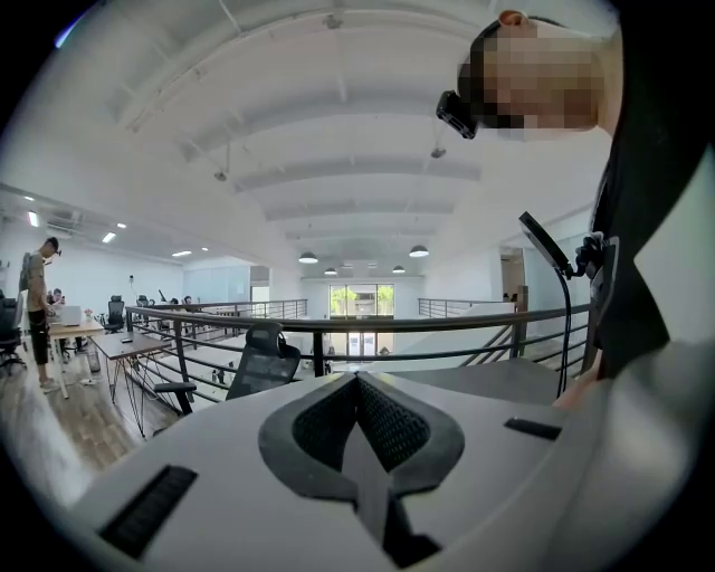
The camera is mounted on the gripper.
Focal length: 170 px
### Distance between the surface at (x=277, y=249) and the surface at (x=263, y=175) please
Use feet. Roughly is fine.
10 feet

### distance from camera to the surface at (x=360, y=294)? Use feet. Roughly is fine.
27 feet

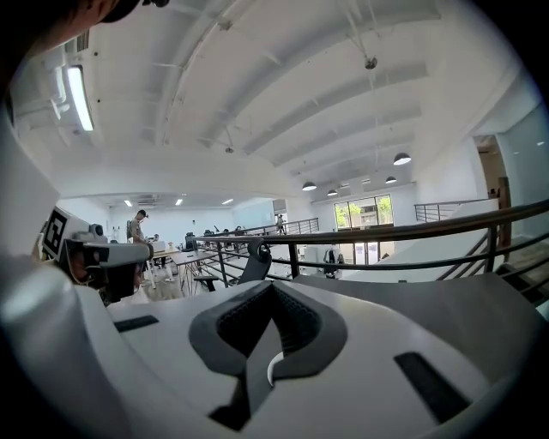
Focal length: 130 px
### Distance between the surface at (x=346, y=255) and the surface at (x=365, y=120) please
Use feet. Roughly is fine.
28 feet

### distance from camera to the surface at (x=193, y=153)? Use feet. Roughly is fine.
11 feet

